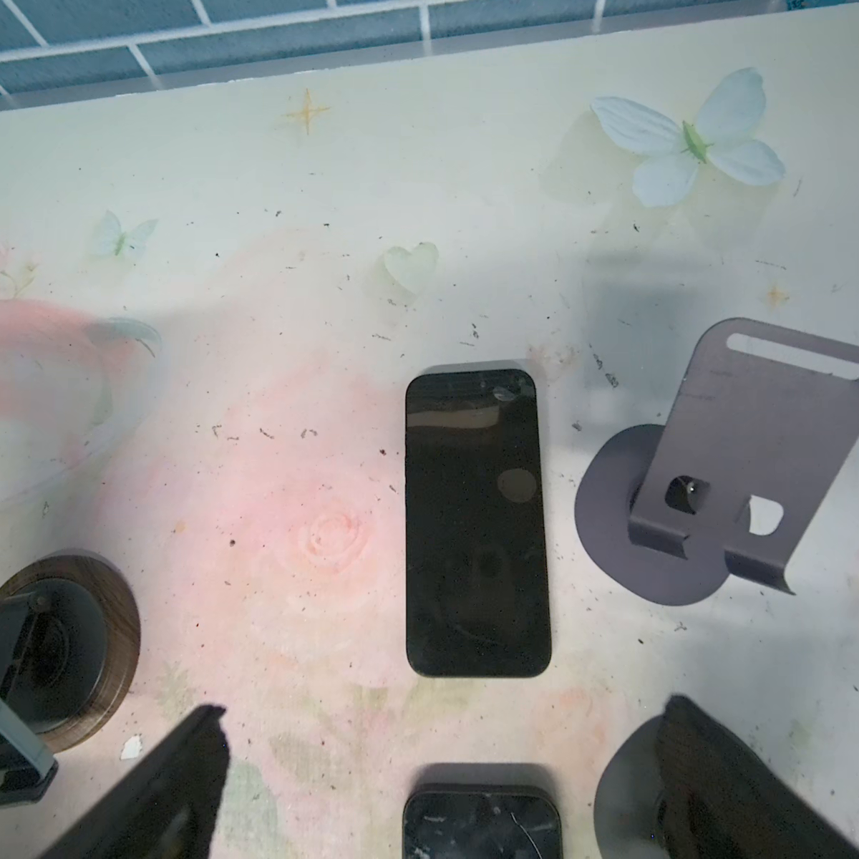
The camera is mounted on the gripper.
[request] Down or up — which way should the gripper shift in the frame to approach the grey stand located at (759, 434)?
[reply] Up.
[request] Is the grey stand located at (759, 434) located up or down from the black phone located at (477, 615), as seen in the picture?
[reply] Up.
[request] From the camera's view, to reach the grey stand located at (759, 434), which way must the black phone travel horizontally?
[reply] Right.
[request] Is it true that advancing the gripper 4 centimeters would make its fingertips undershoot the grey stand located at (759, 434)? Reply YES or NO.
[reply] YES.
